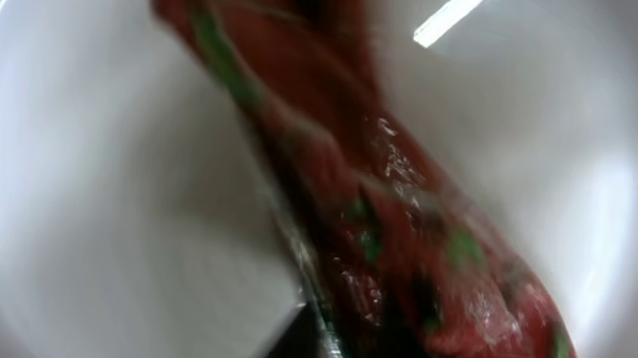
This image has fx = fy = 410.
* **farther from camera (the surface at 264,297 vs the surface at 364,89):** The surface at 264,297
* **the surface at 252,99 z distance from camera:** 3.4 inches
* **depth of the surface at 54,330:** 4.8 inches
